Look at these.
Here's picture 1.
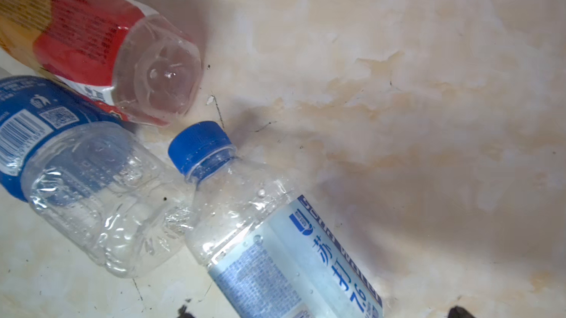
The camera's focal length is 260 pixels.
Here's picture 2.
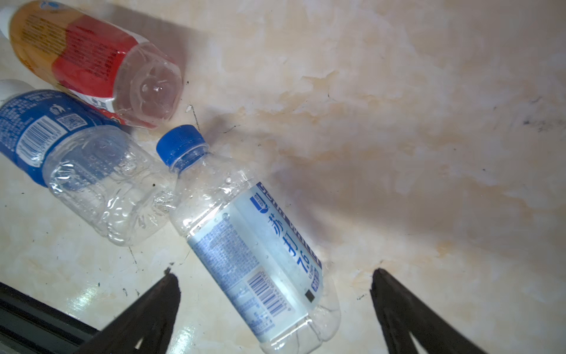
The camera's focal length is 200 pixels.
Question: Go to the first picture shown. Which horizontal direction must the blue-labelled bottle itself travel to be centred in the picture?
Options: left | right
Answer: right

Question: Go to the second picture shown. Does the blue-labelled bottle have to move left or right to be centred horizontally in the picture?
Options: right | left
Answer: right

